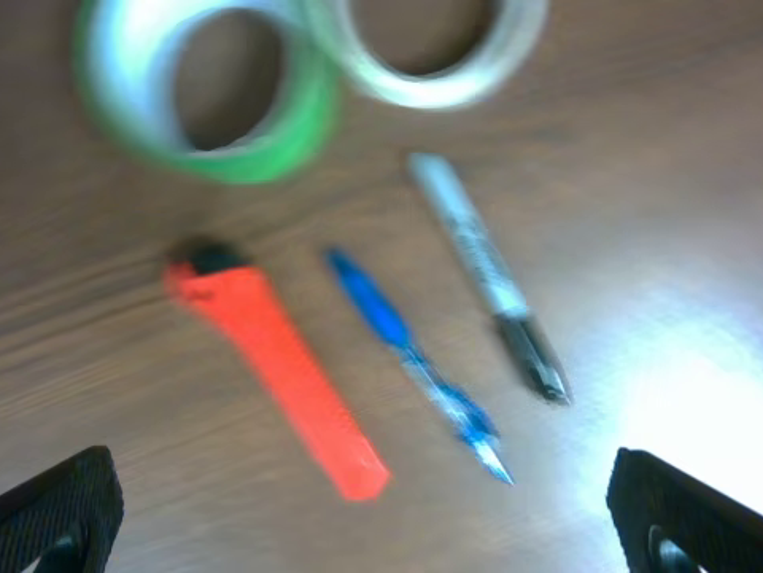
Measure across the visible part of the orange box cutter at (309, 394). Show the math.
True size ≈ 14.9 cm
Edges: (191, 252), (385, 484)
Size in the image = √((385 - 191)² + (484 - 252)²) = 302 px
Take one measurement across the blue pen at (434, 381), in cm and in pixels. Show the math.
True size ≈ 13.5 cm
Edges: (327, 254), (500, 458)
Size in the image = √((500 - 327)² + (458 - 254)²) = 267 px
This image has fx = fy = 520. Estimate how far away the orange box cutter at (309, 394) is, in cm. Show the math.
Distance = focal length × true size / size in the image = 520 × 14.9 / 302 = 25.7 cm
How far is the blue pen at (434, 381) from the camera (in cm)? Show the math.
Distance = focal length × true size / size in the image = 520 × 13.5 / 267 = 26.3 cm
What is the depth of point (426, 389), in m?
0.258
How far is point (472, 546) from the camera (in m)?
0.266
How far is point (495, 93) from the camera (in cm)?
24.5
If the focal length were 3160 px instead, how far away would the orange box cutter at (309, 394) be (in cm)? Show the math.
Distance = focal length × true size / size in the image = 3160 × 14.9 / 302 = 155.9 cm
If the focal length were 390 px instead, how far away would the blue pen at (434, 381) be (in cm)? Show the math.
Distance = focal length × true size / size in the image = 390 × 13.5 / 267 = 19.7 cm
